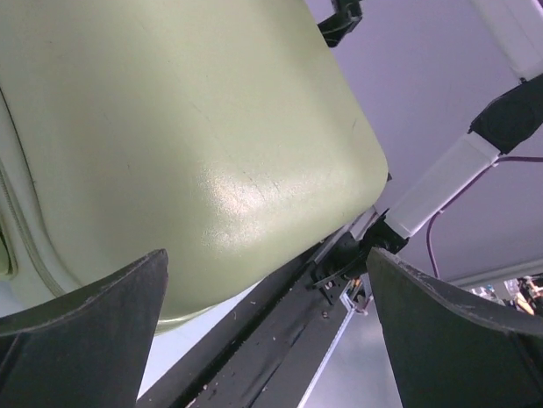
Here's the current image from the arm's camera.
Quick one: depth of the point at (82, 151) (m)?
About 0.189 meters
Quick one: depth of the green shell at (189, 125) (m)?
About 0.205 meters
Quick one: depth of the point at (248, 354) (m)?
About 0.439 meters
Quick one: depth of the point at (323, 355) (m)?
About 0.540 meters
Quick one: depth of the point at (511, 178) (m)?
About 0.758 meters
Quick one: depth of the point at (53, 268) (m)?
About 0.205 meters
